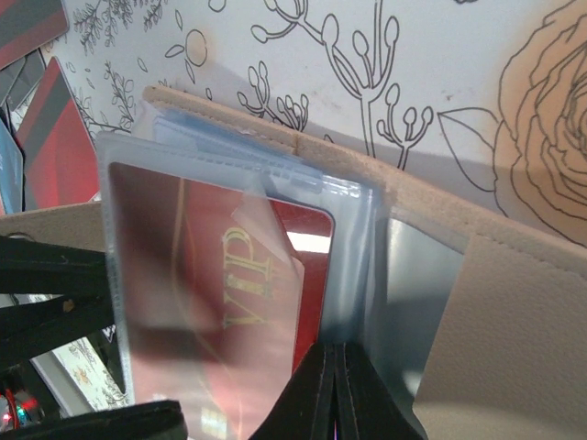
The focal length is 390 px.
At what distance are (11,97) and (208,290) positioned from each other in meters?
0.172

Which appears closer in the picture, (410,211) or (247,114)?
(410,211)

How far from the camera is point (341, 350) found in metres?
0.084

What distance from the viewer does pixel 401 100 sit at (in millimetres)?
70

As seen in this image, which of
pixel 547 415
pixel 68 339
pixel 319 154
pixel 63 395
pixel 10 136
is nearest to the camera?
pixel 547 415

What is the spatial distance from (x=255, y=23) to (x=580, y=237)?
0.077 metres

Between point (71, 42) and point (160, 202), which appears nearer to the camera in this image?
point (160, 202)

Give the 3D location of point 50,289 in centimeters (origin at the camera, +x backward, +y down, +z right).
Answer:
(-10.5, 1.8, -6.1)

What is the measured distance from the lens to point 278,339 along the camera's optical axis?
3.74 inches

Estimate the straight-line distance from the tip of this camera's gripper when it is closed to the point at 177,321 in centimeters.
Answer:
4.6

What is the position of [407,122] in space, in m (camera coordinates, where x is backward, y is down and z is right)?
(-0.070, -0.018, 0.021)

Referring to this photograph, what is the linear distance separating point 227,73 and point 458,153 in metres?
0.061

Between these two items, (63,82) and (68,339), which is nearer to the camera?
(68,339)

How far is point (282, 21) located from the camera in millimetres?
84

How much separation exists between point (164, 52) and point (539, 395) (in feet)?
0.391

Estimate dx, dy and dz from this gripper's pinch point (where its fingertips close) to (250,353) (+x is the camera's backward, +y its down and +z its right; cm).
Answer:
(-0.7, -0.1, -2.2)

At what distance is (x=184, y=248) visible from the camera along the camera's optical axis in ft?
0.322

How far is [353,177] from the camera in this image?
0.078m

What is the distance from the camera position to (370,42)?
7.1cm

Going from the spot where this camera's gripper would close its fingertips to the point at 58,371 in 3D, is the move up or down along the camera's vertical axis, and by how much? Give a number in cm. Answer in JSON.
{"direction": "down", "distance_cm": 7.9}

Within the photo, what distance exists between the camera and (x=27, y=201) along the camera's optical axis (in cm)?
23.4

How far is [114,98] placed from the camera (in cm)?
14.0

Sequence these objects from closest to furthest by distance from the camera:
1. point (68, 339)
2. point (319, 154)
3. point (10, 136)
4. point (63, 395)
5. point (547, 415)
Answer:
point (547, 415), point (319, 154), point (68, 339), point (10, 136), point (63, 395)

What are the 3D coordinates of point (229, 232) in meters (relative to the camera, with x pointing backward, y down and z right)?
(-0.090, 0.003, -0.014)

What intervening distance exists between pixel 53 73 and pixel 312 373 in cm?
16.0

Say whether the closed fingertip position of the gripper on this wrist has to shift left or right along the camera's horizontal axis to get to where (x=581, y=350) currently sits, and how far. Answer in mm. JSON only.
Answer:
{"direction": "right", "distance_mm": 30}
